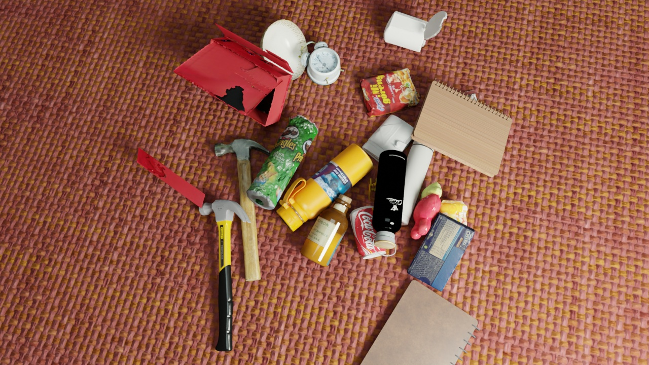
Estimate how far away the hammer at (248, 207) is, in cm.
105.9
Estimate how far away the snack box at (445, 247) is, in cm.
98.0
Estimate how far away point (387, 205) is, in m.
0.952
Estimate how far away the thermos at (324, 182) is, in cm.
103.9
